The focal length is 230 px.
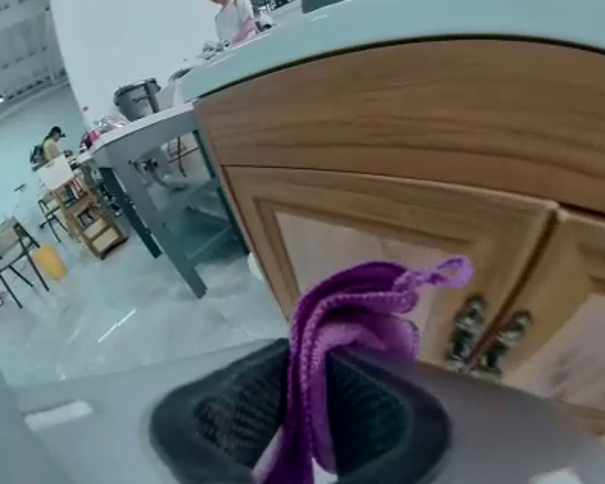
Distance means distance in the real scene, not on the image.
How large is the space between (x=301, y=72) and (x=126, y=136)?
32.55 inches

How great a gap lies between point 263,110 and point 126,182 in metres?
0.80

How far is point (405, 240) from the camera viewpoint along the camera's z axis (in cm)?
16.7

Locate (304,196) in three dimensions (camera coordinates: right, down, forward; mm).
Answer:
(2, -41, 202)

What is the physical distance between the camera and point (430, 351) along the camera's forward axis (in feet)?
0.76

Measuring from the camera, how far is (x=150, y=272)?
1.31 metres

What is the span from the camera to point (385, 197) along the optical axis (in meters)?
0.15

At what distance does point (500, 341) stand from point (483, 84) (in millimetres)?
206

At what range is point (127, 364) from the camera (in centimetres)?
82.6

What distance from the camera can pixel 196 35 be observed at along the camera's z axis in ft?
8.66

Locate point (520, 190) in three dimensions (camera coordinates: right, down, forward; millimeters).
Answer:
(119, -26, 95)

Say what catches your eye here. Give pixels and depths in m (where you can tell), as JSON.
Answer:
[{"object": "cloth", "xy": [352, 307]}, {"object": "cabinet doors", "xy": [365, 238], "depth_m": 0.192}]

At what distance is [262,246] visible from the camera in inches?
12.11

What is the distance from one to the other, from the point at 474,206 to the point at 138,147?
0.94m

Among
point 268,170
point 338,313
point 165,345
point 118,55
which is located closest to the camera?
point 338,313

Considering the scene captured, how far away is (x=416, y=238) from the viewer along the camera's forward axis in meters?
0.16

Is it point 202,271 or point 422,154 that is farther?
point 202,271

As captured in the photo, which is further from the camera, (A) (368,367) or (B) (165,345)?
(B) (165,345)
